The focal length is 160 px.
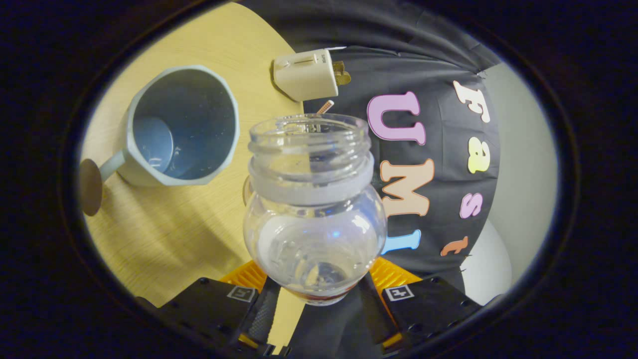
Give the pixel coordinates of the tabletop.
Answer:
[164,239]

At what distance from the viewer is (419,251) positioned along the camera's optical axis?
2.884 ft

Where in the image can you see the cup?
[182, 127]

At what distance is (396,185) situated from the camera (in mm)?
803

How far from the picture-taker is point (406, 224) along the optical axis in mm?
853

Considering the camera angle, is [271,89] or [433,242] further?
[433,242]

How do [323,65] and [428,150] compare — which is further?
[428,150]

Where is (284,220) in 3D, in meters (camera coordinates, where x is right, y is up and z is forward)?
(-0.017, -0.018, 0.072)

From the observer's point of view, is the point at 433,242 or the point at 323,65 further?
the point at 433,242

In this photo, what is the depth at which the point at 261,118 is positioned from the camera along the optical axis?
343 millimetres

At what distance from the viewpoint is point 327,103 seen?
1.023 feet

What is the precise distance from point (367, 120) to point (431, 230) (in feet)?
2.802

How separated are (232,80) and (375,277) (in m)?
0.384

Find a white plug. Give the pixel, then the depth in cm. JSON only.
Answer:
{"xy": [308, 75], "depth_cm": 33.7}

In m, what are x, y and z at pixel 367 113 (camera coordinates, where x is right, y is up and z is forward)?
(0.227, 0.421, 0.738)

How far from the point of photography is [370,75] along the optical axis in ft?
2.215

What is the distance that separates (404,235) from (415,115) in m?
0.796

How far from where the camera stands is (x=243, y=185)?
0.270 metres

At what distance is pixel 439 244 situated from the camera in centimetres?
85.4

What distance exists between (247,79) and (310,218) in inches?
14.83
